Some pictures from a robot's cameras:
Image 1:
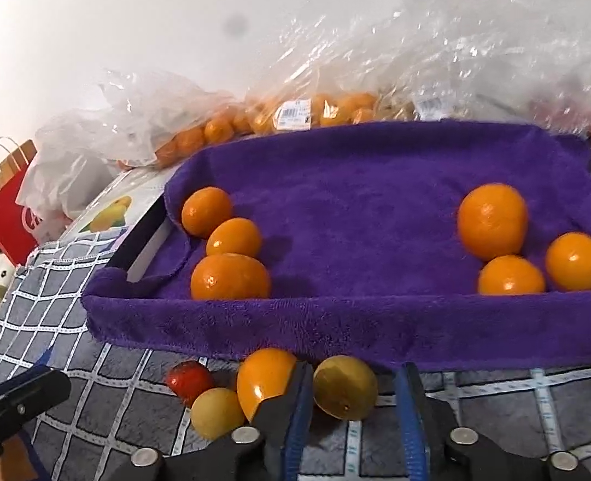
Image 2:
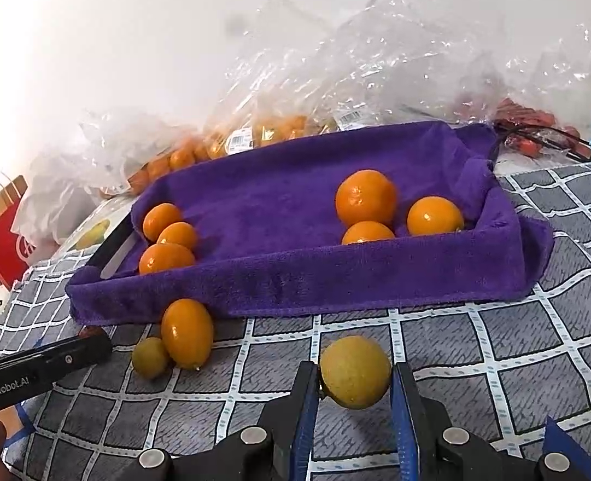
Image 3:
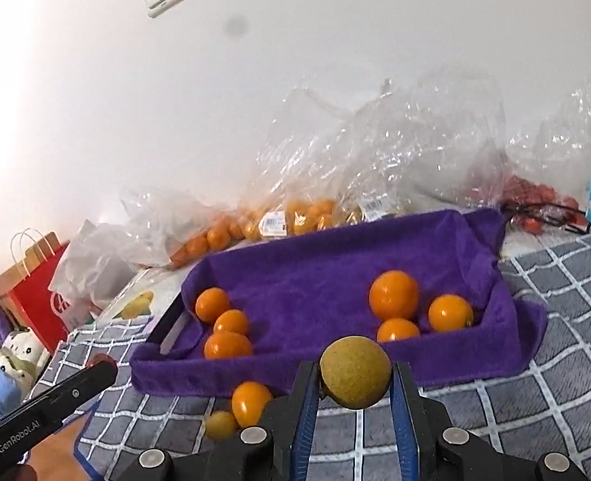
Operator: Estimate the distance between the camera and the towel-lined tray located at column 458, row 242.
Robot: 30.4 cm.
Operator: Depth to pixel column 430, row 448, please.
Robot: 6.4 cm.
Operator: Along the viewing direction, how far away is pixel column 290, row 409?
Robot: 8.6 cm.
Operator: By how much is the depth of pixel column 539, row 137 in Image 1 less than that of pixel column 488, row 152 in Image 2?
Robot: 6.4 cm.
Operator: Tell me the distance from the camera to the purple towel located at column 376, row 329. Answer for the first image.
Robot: 12.7 cm.
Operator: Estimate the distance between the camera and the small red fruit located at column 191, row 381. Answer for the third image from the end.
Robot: 14.0 cm.
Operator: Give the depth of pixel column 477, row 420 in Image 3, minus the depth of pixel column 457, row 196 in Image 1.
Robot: -6.2 cm.
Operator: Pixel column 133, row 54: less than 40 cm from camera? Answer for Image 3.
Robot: No.
